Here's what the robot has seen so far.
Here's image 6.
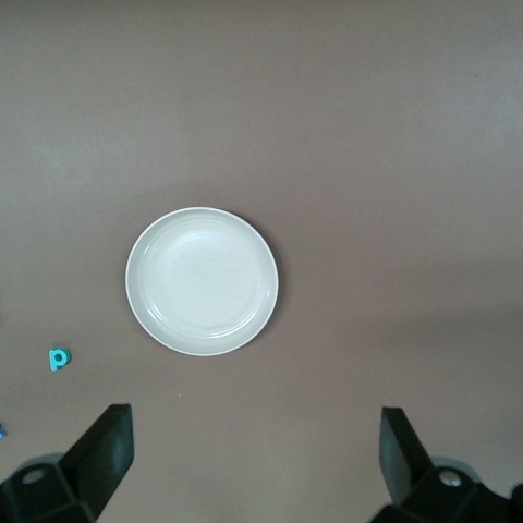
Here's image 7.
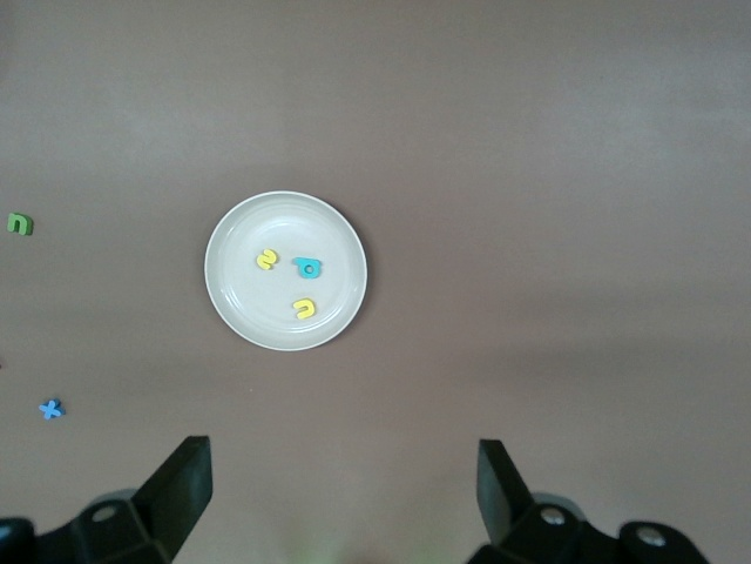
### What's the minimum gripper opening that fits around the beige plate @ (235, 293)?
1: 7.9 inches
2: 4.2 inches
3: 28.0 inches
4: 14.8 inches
1

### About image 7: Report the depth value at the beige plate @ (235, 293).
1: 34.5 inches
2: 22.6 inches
2

